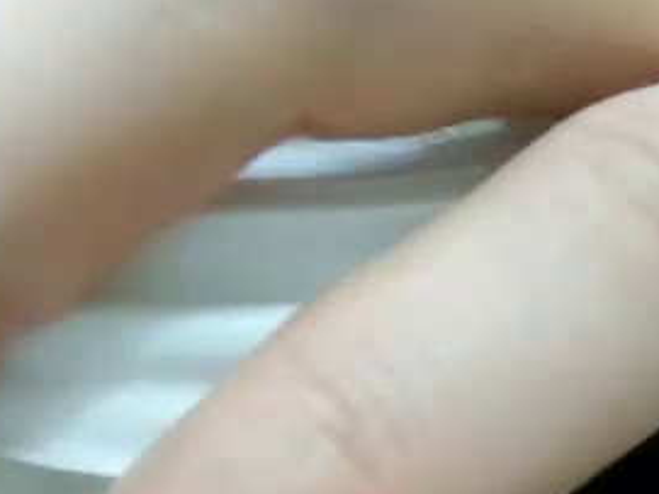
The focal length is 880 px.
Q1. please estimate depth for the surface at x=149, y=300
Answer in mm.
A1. 74 mm.

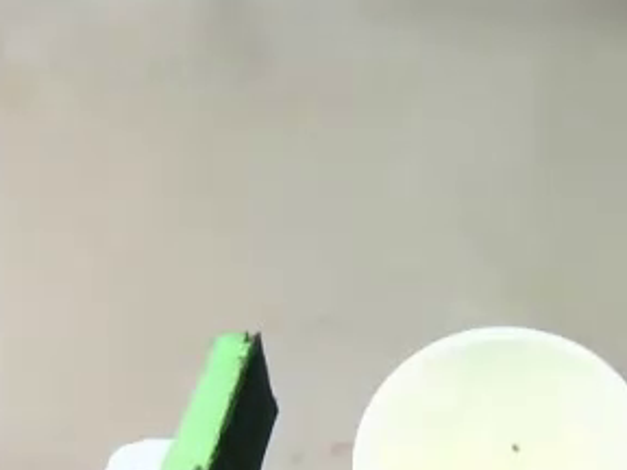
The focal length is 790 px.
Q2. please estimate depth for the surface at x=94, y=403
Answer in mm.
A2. 443 mm.

